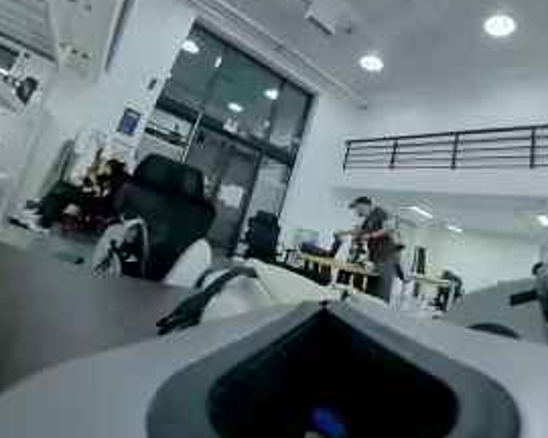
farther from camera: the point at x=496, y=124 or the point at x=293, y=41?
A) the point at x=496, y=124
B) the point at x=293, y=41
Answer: B)
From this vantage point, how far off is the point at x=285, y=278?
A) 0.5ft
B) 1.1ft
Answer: B)
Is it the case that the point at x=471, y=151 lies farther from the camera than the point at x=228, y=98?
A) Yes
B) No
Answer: B)
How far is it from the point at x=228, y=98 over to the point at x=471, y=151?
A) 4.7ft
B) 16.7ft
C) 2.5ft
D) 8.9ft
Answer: B)
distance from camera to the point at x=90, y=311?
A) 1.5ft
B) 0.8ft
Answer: A)
